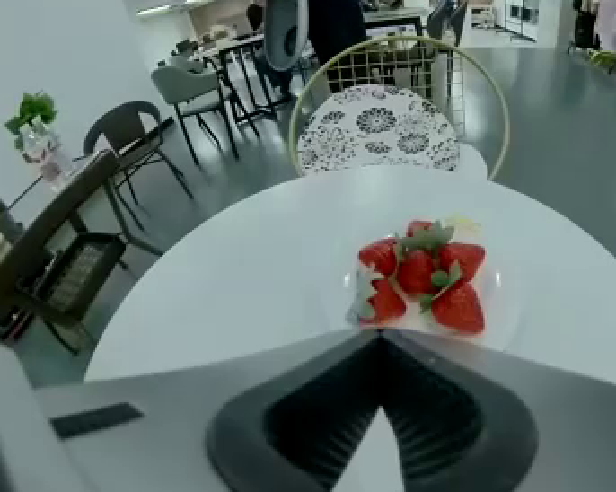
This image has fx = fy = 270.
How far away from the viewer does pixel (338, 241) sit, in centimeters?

26.2

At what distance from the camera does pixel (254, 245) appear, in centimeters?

29.7

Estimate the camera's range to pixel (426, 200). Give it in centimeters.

25.8

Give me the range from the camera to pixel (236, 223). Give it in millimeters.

330

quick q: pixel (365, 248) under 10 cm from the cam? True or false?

false

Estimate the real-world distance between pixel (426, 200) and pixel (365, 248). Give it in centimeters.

10.1

